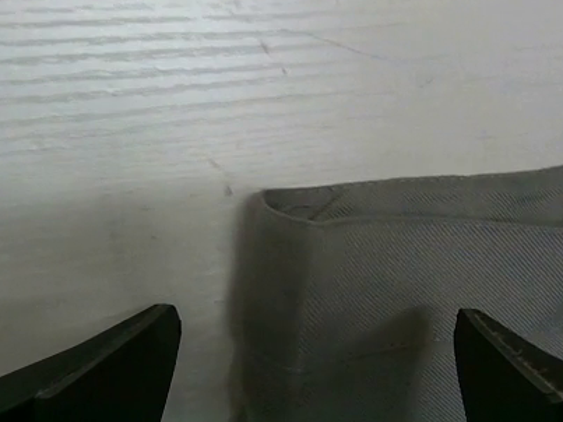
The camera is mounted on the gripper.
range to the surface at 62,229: 14.2 centimeters.
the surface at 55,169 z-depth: 14.1 centimeters.
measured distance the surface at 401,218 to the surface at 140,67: 8.0 centimeters.
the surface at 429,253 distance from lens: 16.0 centimeters.
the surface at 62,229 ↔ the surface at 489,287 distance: 12.5 centimeters.
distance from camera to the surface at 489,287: 16.8 centimeters.
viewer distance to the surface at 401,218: 15.6 centimeters.
